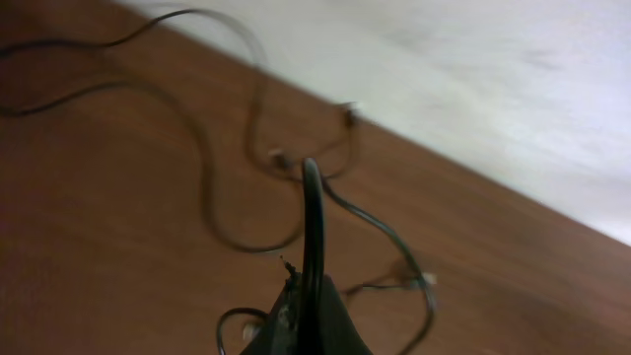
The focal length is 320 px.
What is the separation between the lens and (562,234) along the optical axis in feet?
1.54

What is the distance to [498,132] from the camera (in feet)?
1.30

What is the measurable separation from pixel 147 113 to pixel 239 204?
134 mm

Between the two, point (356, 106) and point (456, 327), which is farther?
point (356, 106)

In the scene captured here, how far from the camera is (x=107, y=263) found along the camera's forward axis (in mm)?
266

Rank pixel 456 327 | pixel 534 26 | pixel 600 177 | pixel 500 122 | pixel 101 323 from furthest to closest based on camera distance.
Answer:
pixel 600 177
pixel 500 122
pixel 456 327
pixel 534 26
pixel 101 323

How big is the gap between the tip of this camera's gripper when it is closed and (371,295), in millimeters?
261

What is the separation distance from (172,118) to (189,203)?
9.6cm

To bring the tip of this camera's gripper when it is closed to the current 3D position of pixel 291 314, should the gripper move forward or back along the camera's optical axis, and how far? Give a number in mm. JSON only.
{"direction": "back", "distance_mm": 26}

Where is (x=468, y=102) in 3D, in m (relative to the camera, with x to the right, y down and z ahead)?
(0.176, -0.087, 0.367)

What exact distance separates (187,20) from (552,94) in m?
0.41

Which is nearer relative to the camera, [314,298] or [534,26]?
[314,298]

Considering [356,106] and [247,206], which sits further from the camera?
[356,106]

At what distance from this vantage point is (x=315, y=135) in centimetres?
38.8

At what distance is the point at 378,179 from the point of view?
0.39 m

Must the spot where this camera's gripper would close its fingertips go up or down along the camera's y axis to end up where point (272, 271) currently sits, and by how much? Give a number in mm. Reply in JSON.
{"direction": "down", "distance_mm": 57}

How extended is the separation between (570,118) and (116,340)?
0.49m

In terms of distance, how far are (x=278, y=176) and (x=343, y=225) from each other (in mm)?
90

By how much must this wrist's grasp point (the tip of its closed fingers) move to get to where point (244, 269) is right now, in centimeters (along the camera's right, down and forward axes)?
(-6.7, 5.3, 20.6)

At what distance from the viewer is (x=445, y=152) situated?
0.45m

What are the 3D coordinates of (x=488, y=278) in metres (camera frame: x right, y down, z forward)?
(0.213, 0.124, 0.392)

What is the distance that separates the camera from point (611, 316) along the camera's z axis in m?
0.44

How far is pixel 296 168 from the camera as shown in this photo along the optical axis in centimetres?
36.2

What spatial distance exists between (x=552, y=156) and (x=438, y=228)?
0.574 ft

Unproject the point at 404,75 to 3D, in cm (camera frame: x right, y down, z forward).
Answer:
(10.0, -11.6, 36.1)

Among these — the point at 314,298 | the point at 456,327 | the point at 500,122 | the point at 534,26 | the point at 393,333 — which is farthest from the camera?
the point at 500,122

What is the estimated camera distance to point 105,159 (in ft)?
0.98
